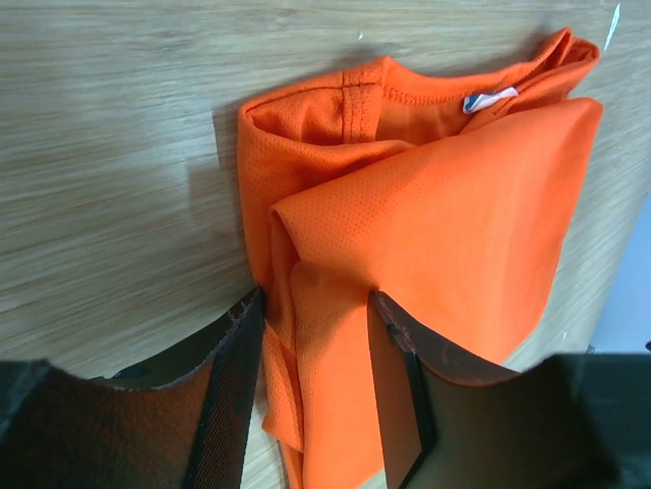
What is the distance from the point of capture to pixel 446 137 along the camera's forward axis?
18.3 cm

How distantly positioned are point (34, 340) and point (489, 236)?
0.197 meters

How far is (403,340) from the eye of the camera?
9.3 cm

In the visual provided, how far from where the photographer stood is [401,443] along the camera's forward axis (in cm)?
8.6

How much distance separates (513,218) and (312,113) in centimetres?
14.4

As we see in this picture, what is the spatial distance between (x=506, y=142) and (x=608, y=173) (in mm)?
281

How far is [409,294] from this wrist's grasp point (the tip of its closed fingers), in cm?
5.0

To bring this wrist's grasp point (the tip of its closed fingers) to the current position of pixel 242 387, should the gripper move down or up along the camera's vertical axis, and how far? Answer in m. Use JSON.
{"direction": "down", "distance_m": 0.018}

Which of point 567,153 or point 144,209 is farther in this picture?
point 567,153

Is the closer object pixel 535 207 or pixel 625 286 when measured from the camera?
pixel 535 207

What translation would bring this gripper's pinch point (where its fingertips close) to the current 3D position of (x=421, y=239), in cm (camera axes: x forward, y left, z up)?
(1.9, -4.3, 2.1)

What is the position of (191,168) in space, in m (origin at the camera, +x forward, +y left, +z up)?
(0.117, 0.039, 0.023)

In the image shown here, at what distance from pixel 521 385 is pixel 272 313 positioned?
114mm

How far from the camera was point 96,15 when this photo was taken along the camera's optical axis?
0.090 metres

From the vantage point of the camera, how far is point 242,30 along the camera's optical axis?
0.368 ft

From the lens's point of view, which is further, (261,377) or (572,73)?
(572,73)

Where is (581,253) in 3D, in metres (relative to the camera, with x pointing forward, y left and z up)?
(0.426, -0.274, -0.007)

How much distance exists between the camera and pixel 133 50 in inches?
3.81

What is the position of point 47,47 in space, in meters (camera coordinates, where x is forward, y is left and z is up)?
(0.086, 0.061, 0.043)

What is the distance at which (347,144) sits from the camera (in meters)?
0.141

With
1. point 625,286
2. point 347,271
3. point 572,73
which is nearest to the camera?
point 347,271

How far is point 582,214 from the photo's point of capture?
1.242 feet

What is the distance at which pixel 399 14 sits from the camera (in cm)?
14.7

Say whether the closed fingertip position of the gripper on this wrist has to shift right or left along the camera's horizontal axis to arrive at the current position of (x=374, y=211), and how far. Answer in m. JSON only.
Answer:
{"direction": "right", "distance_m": 0.020}

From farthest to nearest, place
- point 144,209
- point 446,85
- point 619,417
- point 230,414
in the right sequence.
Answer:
point 446,85, point 144,209, point 230,414, point 619,417

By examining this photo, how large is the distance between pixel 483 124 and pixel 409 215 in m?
0.072

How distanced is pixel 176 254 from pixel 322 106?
67 mm
